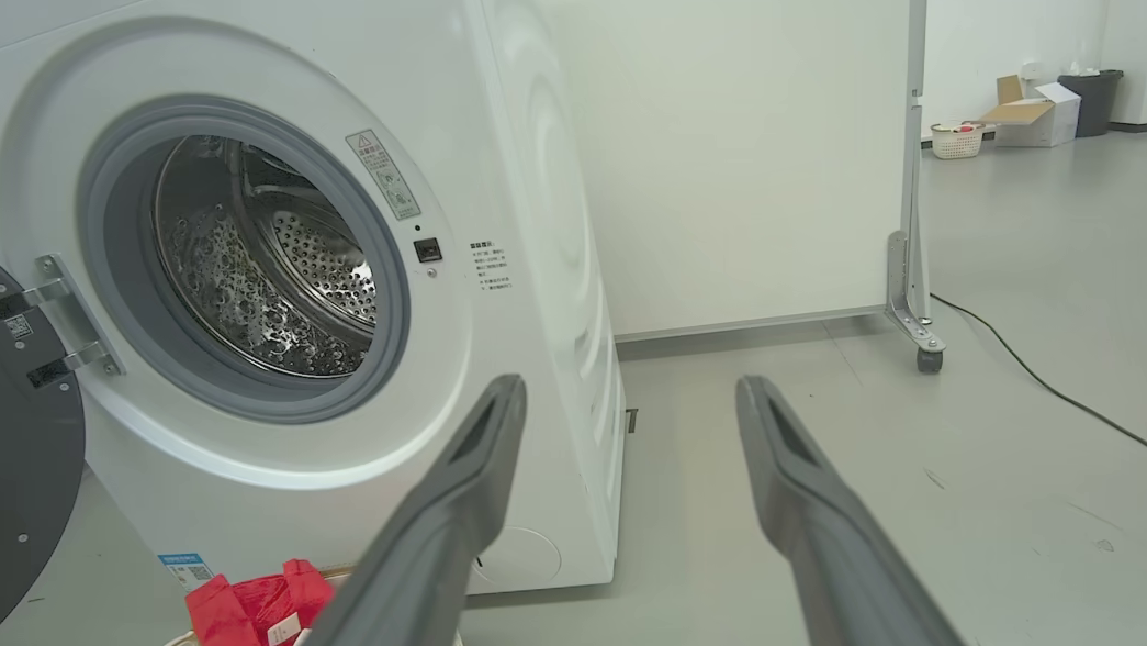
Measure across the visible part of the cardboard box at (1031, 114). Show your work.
Real size: about 39.7 cm
Edge pixels: (993, 108), (1077, 123)
Size in the image = sqrt((1077 - 993)^2 + (123 - 108)^2) = 85 px
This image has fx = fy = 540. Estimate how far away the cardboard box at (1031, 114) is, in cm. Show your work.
Distance = focal length * real size / size in the image = 540 * 39.7 / 85 = 252.2 cm
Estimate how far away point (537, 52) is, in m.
0.586
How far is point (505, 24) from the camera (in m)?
0.469
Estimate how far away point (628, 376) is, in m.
1.176
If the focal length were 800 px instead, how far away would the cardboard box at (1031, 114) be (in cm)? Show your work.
Distance = focal length * real size / size in the image = 800 * 39.7 / 85 = 373.6 cm
